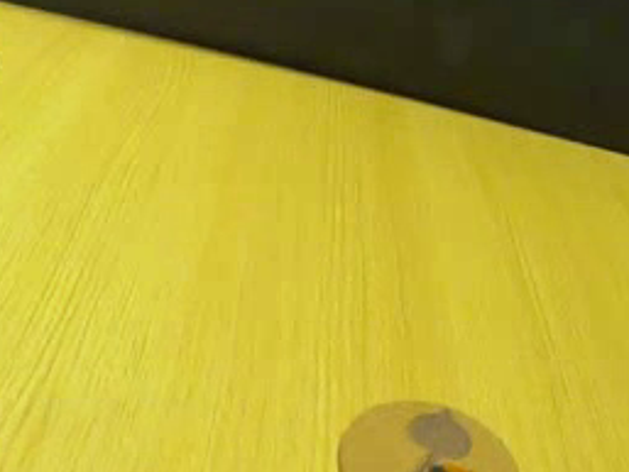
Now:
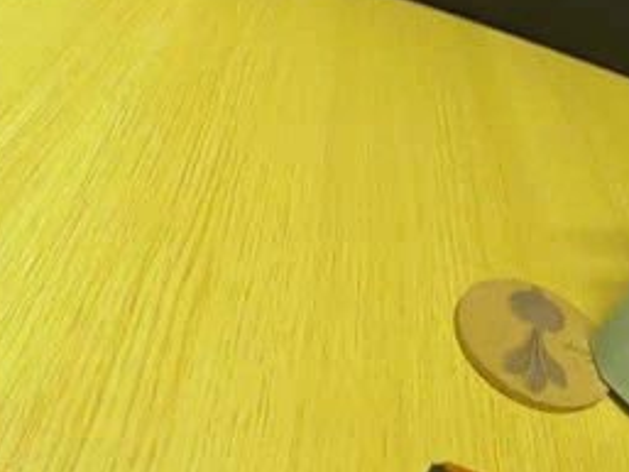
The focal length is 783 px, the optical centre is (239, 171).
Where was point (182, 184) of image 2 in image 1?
[35, 311]
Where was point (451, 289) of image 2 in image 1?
[333, 415]
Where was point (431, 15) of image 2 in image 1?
[346, 90]
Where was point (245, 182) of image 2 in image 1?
[105, 304]
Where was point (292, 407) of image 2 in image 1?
out of view
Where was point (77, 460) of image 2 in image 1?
out of view
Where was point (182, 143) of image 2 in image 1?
[42, 264]
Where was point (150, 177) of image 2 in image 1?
[2, 305]
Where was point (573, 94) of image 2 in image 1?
[499, 164]
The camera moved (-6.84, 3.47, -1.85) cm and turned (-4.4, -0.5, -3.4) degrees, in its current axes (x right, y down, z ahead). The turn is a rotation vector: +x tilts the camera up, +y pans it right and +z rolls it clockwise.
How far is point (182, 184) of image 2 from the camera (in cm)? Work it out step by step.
Match in image 1: (35, 311)
Lens distortion: too large to triangulate
Depth by eye ≈ 37.9 cm
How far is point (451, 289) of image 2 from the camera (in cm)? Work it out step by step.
Match in image 1: (333, 415)
Lens distortion: too large to triangulate
Depth by eye ≈ 36.9 cm
